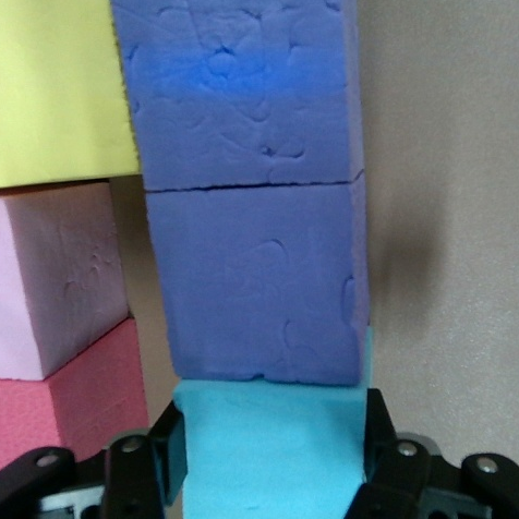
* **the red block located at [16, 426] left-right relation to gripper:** left
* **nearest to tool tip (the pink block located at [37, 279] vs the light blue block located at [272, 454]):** light blue block
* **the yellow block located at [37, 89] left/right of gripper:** left
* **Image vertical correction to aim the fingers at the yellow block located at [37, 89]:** up
